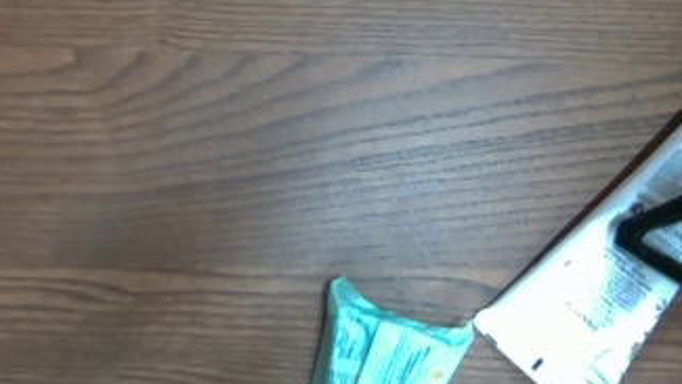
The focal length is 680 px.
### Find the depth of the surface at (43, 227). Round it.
37 cm

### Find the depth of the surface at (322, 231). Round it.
38 cm

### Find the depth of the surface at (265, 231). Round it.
38 cm

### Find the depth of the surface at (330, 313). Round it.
36 cm

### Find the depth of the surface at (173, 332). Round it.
37 cm

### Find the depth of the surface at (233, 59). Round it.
38 cm

